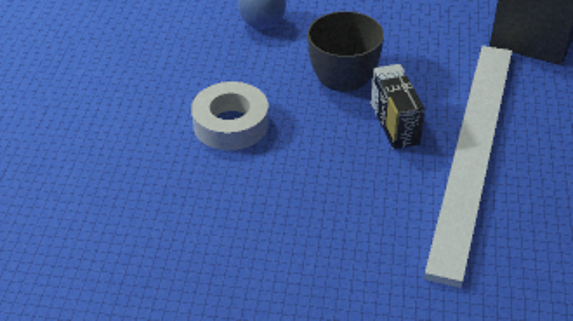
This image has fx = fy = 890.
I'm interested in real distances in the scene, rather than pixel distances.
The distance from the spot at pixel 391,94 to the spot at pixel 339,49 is 10cm.
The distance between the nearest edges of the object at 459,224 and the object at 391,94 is 3cm.
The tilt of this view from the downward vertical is 45°.
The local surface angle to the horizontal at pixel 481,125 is 0°.
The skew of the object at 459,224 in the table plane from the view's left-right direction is 73°.
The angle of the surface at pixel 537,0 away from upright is 0°.
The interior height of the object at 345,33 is 4cm.
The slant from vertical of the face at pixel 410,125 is 0°.
